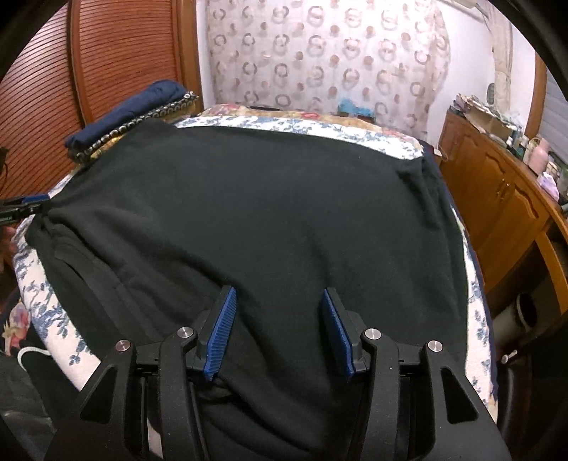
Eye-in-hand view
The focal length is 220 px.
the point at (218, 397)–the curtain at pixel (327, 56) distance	2187 mm
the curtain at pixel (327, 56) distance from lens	1422 mm
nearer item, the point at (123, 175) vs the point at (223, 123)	the point at (123, 175)
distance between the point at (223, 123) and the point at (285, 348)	403 mm
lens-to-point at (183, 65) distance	995 mm
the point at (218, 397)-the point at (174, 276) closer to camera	the point at (218, 397)
